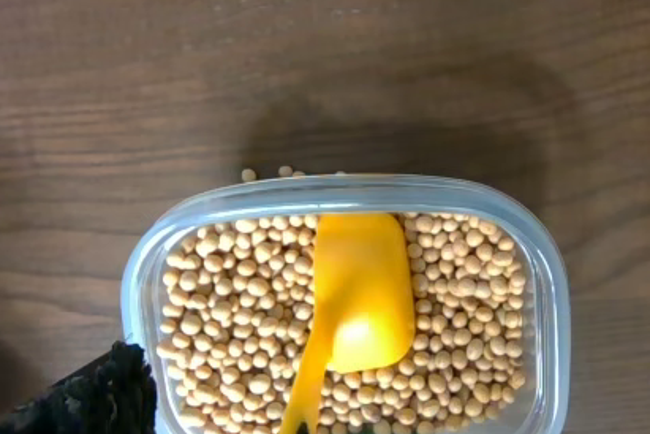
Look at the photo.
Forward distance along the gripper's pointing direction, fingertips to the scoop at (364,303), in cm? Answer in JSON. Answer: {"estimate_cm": 7.5}
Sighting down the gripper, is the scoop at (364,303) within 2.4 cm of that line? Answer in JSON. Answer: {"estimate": false}
